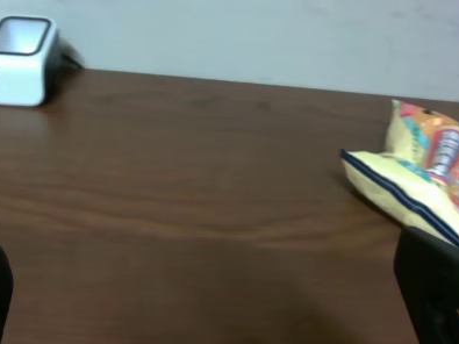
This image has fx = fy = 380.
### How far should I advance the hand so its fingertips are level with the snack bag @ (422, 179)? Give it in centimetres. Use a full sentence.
The axial distance from the jaws to the snack bag @ (422, 179) is 21.6 cm.

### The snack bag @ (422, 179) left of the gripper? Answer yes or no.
no

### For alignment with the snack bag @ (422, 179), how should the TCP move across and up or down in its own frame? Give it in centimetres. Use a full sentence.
The in-plane displacement from the gripper axis to the snack bag @ (422, 179) amounts to 20.3 cm to the right and 10.5 cm down.

